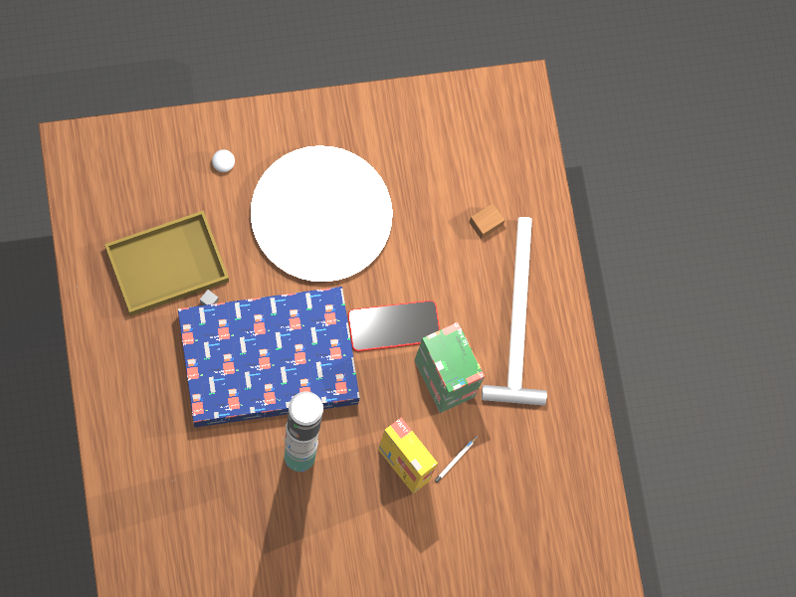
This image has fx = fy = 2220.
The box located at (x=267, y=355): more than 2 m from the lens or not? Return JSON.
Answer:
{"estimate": true}
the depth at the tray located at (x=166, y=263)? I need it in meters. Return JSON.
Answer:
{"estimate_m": 3.9}
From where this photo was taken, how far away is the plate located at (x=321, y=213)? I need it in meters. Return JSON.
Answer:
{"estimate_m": 3.9}
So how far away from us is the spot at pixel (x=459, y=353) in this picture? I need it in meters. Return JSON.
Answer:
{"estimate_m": 3.7}
